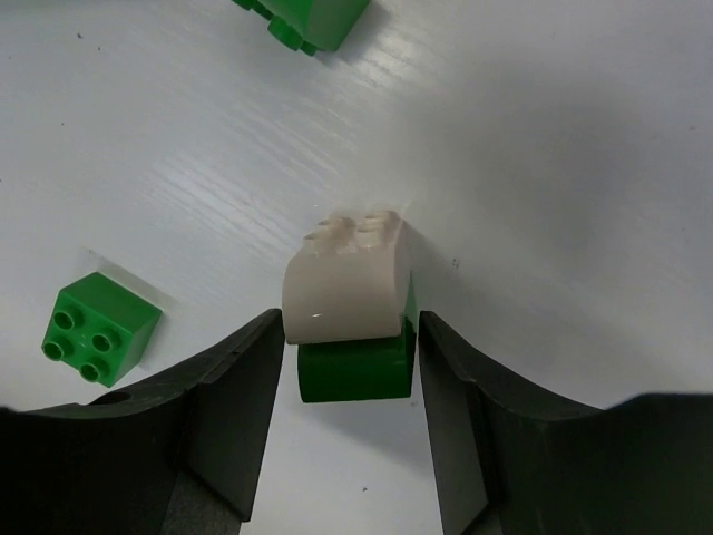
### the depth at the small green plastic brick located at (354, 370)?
12.2 centimeters

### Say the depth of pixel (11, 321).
19.3 centimeters

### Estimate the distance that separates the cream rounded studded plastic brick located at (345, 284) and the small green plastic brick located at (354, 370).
2.4 centimeters

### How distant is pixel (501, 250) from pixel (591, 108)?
5.1 centimeters

